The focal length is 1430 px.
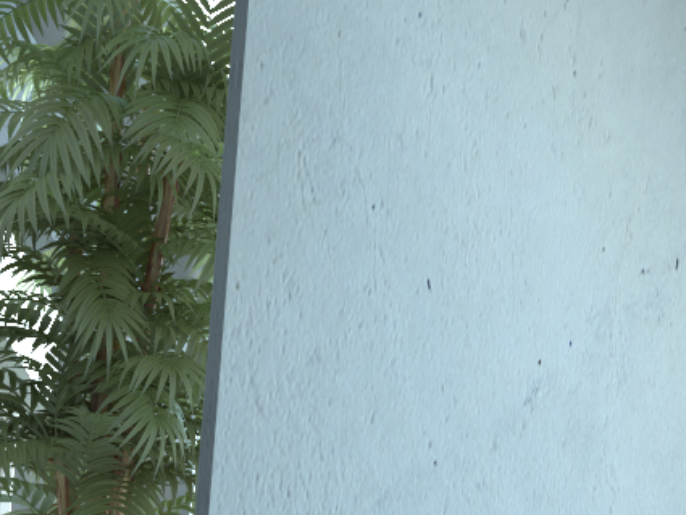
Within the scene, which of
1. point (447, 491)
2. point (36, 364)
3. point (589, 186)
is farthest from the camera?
point (589, 186)

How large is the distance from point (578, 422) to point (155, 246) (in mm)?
668

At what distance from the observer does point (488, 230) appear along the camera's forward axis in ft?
6.10

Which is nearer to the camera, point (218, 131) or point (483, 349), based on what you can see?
point (218, 131)

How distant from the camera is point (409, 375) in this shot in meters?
1.78

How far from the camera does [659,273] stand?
204 centimetres

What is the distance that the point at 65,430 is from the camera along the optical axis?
5.06ft

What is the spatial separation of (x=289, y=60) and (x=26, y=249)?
0.39 meters

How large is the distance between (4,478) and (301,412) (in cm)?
35

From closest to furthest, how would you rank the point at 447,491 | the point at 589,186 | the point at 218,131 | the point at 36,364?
the point at 36,364, the point at 218,131, the point at 447,491, the point at 589,186

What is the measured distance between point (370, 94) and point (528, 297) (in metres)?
0.36

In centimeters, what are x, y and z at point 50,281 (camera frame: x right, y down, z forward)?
(-31, 3, 154)

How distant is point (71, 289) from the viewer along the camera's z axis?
5.09 feet

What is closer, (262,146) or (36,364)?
(36,364)

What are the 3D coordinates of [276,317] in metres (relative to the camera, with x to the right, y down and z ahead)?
(-0.08, 0.07, 1.67)

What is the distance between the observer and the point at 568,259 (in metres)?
1.94

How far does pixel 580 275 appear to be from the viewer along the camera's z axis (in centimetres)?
195

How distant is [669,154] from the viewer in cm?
206

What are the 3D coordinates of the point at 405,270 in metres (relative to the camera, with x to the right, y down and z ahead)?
(0.08, 0.02, 1.78)

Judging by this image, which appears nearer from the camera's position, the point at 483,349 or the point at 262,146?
the point at 262,146

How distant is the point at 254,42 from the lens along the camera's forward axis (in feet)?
5.47

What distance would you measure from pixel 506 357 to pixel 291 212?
377 millimetres

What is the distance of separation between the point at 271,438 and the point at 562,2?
73 centimetres
